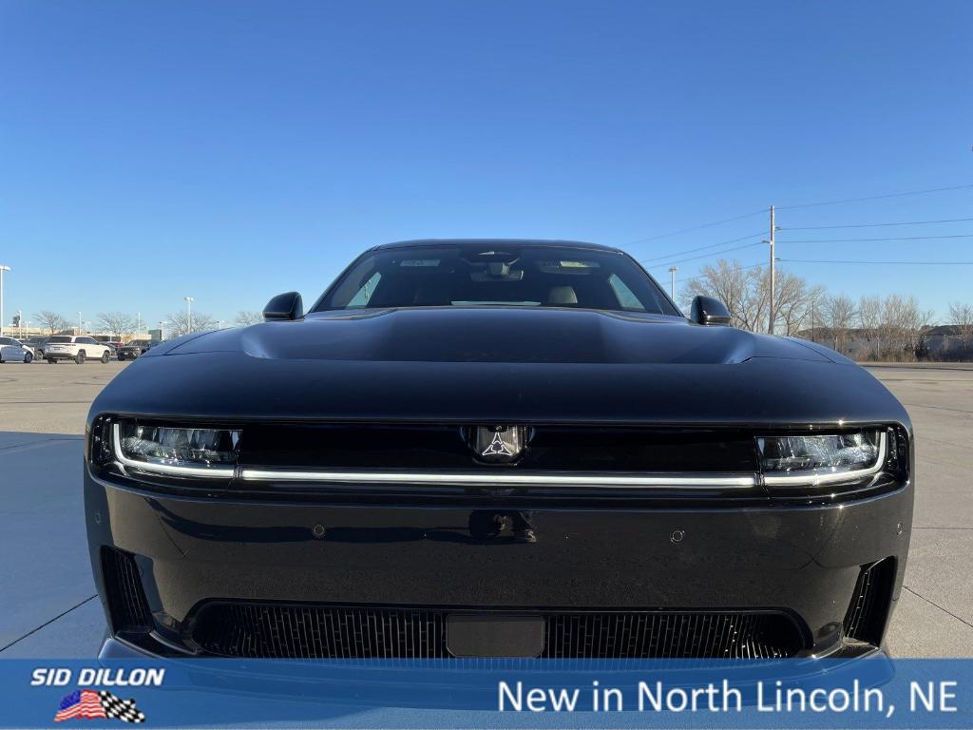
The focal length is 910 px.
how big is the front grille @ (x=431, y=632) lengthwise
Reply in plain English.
It comes to about 1.39 meters.
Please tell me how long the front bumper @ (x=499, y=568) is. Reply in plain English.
It's about 1.80 meters long.
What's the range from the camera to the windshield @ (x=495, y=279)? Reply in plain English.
It's 3.86 meters away.
